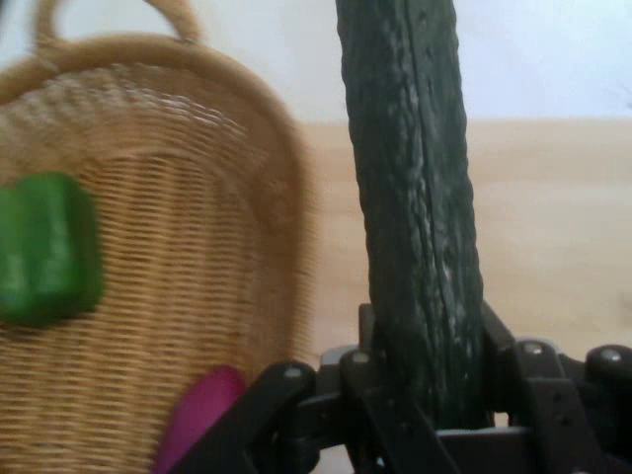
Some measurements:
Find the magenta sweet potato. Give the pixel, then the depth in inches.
<197, 411>, 12 inches
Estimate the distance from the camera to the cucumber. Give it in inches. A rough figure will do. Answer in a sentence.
In this image, the depth of the cucumber is roughly 6 inches.
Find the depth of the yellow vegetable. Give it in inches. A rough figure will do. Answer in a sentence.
I don't see the yellow vegetable anywhere in the frame.
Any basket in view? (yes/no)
Yes
